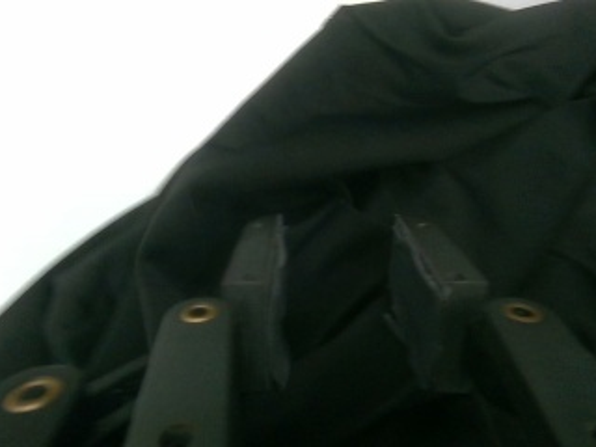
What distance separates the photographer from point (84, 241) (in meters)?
0.146

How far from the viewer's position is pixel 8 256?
145mm

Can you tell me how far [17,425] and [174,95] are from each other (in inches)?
6.71

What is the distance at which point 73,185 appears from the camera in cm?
16.3

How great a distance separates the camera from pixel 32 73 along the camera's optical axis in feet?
0.637

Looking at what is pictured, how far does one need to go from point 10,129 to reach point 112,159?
48 millimetres

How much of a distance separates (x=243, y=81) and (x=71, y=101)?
0.081 m

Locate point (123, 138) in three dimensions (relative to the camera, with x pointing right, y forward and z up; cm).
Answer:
(-7.7, 17.9, 3.8)

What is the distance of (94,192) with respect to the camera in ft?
0.533

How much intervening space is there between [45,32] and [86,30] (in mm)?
20

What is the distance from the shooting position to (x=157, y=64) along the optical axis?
0.207 m

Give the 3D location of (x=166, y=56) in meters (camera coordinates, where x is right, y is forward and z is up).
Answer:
(-0.069, 0.210, 0.087)

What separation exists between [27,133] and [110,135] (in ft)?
0.115

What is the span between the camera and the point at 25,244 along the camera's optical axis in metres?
0.148

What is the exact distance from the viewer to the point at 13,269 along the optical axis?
14.2cm

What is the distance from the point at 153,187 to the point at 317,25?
143 millimetres

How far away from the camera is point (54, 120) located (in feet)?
0.591

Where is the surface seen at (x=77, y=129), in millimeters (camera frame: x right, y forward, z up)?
(-98, 179, 42)
